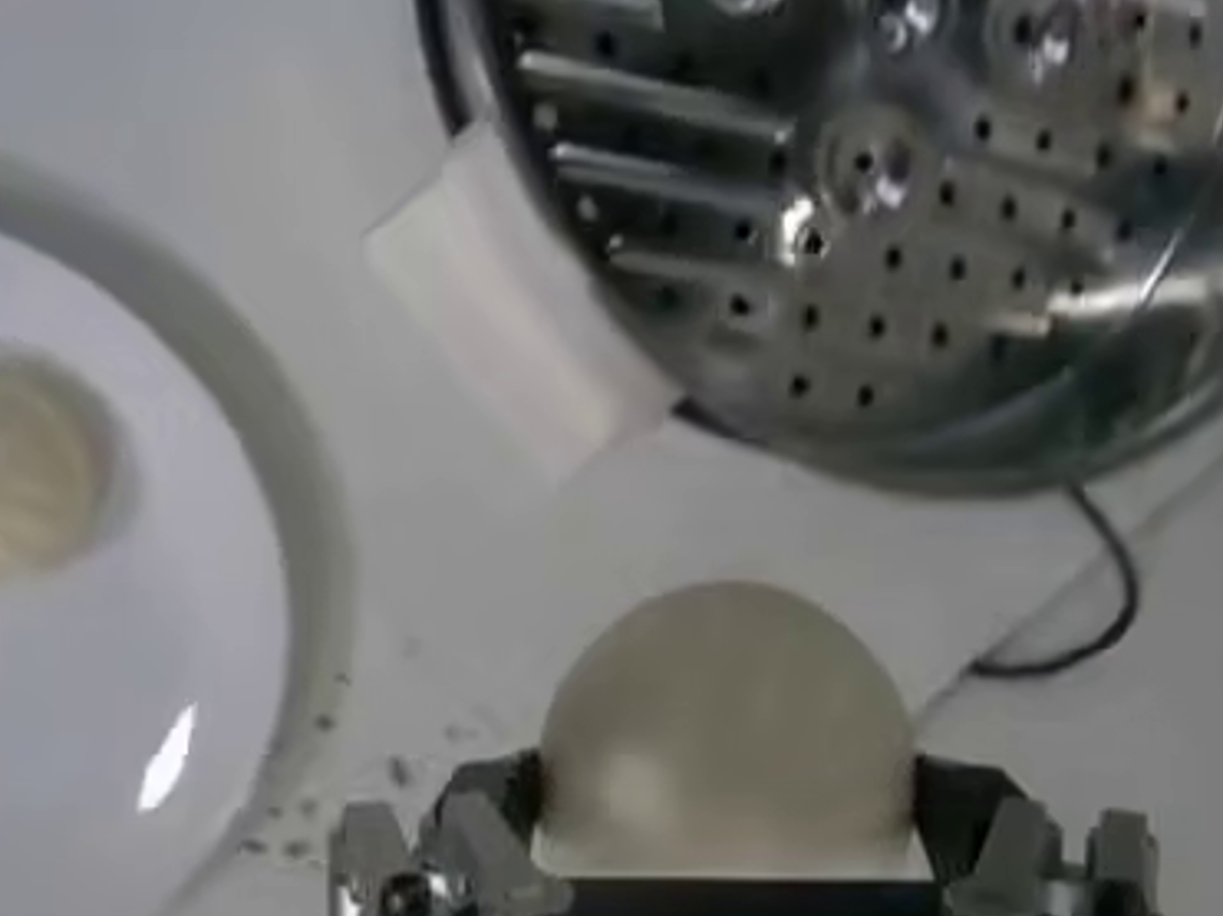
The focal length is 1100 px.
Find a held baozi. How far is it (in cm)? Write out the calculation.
Pixel: (720, 729)
Edges: (545, 729), (911, 729)
Apparent size = 911 − 545 = 366 px
Actual size ≈ 7.7 cm
Distance from the camera = focal length × actual size ÷ apparent size = 1100 × 7.7 ÷ 366 = 23.1 cm
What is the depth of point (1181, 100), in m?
0.375
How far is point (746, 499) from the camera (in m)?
0.517
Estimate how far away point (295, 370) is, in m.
0.448
